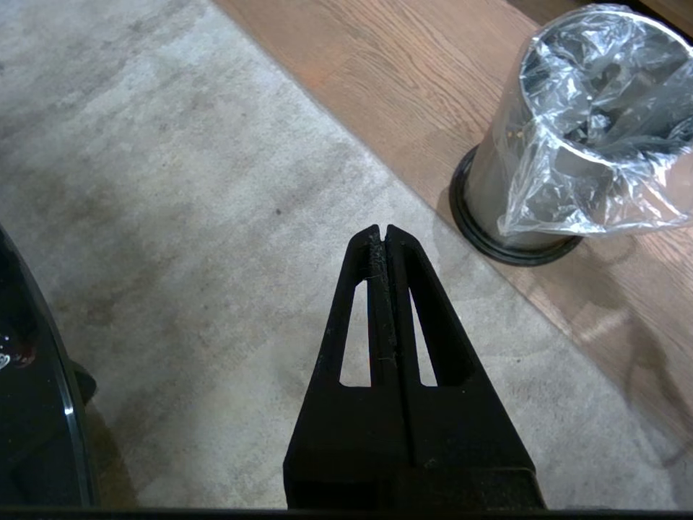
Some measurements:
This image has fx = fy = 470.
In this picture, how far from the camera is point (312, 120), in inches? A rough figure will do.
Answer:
Somewhere near 34 in.
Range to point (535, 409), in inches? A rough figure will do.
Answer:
About 28 in.
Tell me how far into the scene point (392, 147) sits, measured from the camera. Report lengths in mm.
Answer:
The camera is 843 mm from point (392, 147).
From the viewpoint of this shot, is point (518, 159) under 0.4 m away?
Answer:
no
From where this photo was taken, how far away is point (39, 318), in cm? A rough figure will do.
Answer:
The camera is 31 cm from point (39, 318).
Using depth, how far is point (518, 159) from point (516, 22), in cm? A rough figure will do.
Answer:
About 58 cm apart.
